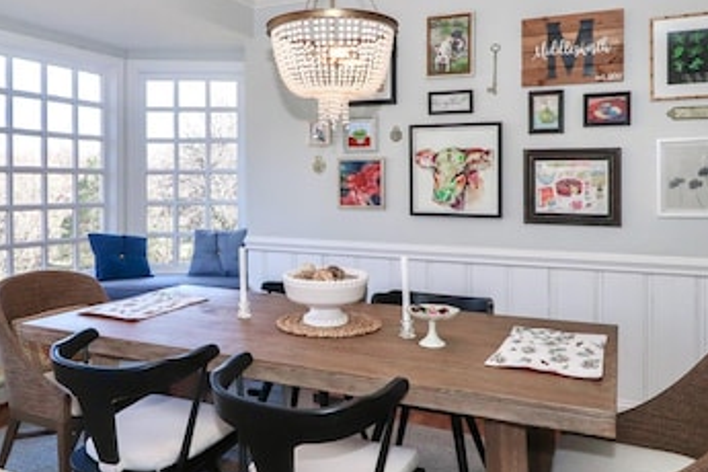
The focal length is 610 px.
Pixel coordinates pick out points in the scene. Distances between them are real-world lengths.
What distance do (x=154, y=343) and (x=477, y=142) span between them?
212 cm

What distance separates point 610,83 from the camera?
3117 millimetres

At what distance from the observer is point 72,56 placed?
4068 millimetres

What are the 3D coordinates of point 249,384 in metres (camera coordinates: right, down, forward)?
(-0.62, 0.87, 3.61)

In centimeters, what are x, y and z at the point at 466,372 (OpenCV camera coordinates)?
(31, 37, 173)

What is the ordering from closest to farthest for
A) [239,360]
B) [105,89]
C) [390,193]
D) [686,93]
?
[239,360]
[686,93]
[390,193]
[105,89]

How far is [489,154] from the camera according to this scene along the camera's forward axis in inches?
133

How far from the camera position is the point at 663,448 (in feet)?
6.75

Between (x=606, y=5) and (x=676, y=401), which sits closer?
(x=676, y=401)

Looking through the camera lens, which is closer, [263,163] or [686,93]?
[686,93]

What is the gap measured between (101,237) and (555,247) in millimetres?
2922

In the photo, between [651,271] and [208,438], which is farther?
[651,271]

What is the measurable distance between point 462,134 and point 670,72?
1038 millimetres

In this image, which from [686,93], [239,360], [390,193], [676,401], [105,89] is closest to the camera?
[239,360]

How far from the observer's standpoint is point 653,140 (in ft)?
10.1

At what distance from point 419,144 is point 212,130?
1.78m

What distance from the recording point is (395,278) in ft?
12.0

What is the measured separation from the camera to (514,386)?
5.31ft

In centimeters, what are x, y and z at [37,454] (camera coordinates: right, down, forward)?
(-150, 103, 287)

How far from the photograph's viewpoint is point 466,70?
3393 mm

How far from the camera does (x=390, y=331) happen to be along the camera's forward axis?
7.20ft

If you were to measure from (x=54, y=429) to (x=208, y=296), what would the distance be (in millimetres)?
798

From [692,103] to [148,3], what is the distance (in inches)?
110
